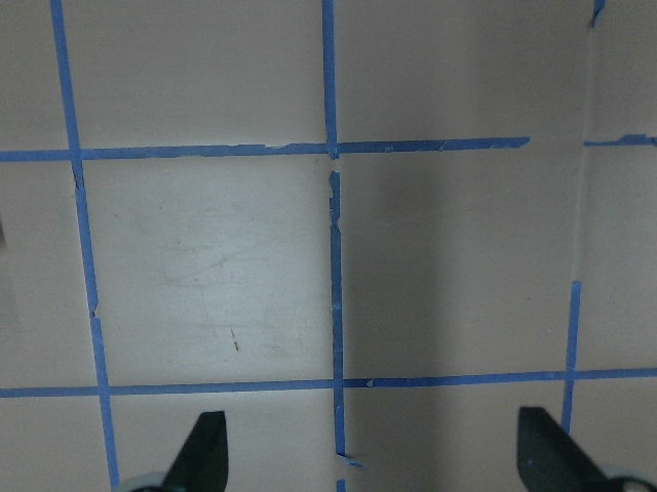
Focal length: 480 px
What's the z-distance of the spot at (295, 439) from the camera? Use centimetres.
50.3 centimetres
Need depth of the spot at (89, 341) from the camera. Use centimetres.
47.8 centimetres
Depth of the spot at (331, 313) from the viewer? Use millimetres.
477 millimetres
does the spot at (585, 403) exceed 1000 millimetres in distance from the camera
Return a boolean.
False
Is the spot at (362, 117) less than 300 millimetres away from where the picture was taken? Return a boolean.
False
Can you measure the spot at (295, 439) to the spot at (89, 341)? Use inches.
9.2 inches
